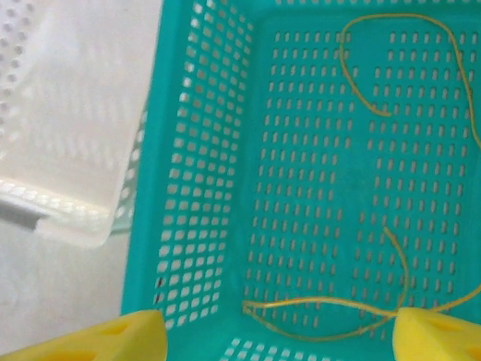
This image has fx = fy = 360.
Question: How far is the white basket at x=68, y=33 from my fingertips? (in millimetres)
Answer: The white basket at x=68, y=33 is 406 millimetres away.

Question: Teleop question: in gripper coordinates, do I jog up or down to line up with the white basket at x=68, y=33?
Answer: It's up.

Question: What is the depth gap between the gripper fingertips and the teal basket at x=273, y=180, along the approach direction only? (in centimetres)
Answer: That'd be 21.7 centimetres.

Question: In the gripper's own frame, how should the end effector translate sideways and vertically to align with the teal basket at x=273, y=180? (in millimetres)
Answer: Go 2 millimetres left and 57 millimetres down.

